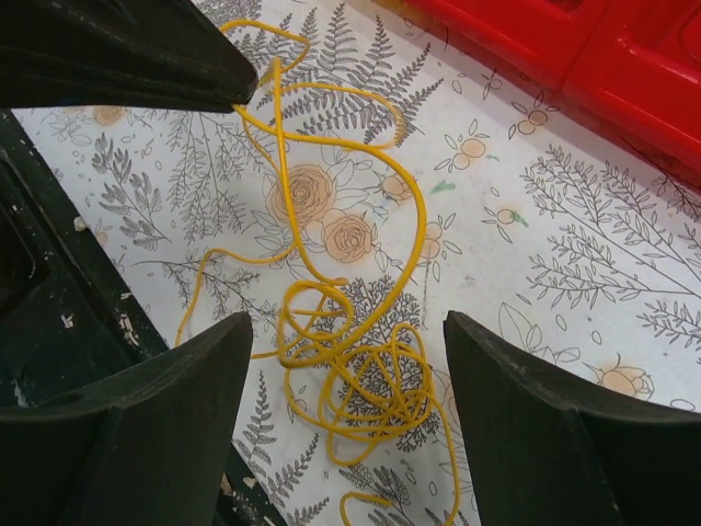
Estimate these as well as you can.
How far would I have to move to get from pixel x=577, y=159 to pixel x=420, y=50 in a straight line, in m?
0.113 meters

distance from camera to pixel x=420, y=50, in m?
0.257 meters

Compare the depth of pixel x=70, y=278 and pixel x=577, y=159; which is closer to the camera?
pixel x=577, y=159

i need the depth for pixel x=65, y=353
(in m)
0.262 meters

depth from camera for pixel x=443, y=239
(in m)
0.219 meters

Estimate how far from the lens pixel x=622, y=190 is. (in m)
0.204 meters

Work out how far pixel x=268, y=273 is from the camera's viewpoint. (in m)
0.238 meters

